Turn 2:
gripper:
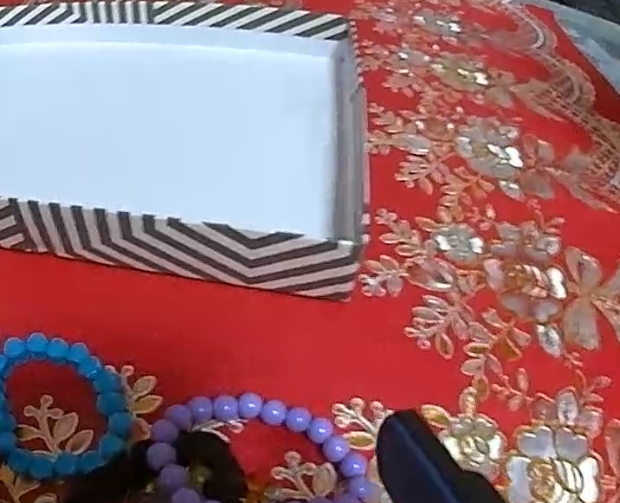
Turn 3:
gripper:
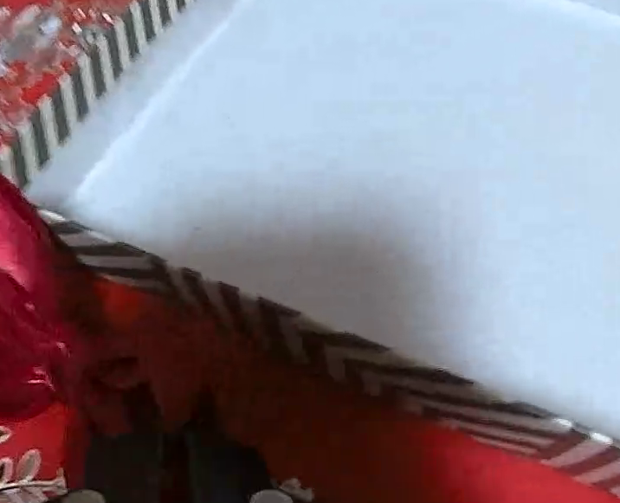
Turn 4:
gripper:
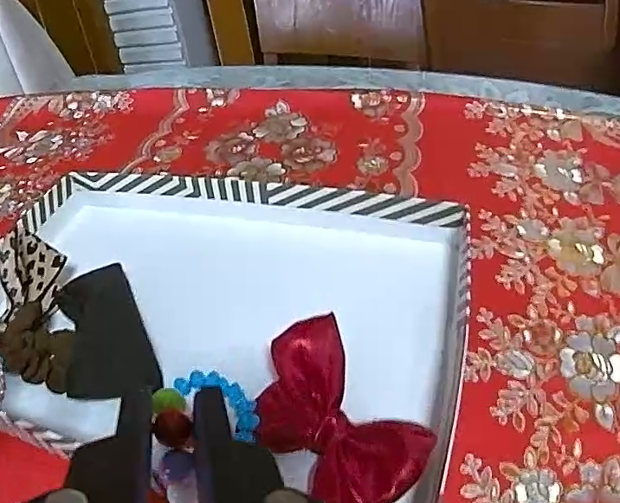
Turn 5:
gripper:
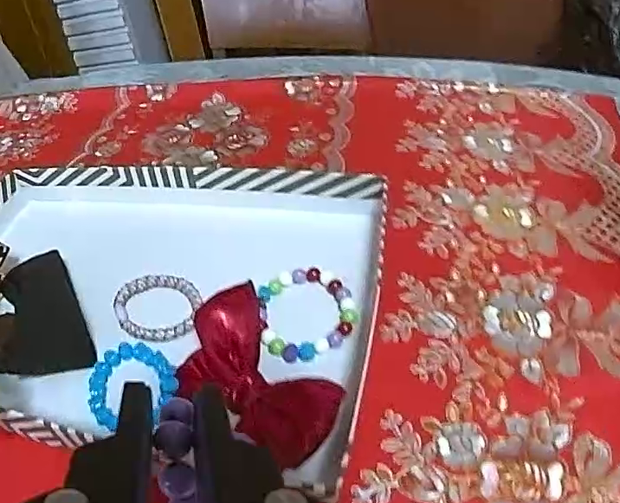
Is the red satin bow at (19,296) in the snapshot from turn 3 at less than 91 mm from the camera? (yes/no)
no
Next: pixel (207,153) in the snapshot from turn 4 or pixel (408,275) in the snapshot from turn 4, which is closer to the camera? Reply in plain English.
The closer one is pixel (408,275) in the snapshot from turn 4.
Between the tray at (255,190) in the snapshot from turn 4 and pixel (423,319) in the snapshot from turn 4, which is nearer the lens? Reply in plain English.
Looks like pixel (423,319) in the snapshot from turn 4.
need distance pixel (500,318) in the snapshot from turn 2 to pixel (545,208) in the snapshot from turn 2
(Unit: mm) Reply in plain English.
96 mm or so.
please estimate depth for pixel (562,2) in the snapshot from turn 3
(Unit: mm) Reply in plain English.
225 mm or so.
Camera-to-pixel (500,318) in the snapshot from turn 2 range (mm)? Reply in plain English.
Pixel (500,318) in the snapshot from turn 2 sits about 236 mm away.
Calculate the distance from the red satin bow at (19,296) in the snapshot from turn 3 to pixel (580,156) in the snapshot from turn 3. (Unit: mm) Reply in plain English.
Around 186 mm.
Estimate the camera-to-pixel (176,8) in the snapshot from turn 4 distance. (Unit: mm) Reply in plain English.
1136 mm from the camera.
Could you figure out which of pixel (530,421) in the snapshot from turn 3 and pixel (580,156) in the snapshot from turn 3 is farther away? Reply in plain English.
Looks like pixel (580,156) in the snapshot from turn 3.
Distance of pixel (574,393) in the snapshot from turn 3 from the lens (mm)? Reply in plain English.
Maybe 130 mm.
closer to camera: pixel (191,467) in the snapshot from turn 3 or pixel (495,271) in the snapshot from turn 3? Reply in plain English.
That's pixel (191,467) in the snapshot from turn 3.
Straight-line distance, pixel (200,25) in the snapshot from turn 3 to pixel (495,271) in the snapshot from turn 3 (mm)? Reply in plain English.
They're about 172 mm apart.
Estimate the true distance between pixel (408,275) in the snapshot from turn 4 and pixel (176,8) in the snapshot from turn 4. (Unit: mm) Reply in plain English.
Roughly 1042 mm.
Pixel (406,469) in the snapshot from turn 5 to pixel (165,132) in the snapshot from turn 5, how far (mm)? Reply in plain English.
Straight line: 412 mm.
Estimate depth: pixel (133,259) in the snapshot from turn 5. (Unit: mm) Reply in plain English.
Depth: 372 mm.
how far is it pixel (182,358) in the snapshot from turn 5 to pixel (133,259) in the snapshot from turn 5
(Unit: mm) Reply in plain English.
My estimate is 104 mm.
